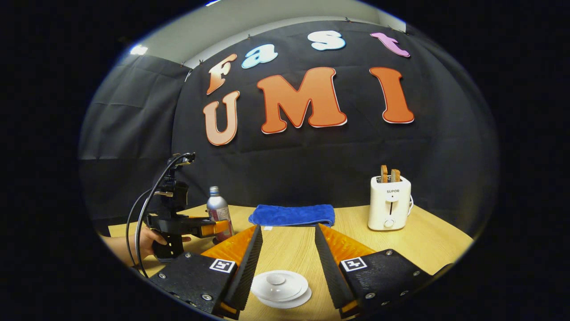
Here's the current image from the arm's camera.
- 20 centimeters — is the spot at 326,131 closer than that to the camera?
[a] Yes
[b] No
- b
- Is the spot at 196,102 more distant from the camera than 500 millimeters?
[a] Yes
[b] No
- a
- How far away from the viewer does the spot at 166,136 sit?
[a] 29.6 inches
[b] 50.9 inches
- a
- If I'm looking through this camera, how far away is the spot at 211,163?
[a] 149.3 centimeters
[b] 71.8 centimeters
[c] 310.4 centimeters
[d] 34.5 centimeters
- b
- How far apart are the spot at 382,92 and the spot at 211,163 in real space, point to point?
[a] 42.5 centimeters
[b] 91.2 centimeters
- b
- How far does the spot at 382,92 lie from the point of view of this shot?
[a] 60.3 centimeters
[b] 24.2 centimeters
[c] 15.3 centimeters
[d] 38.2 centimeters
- d
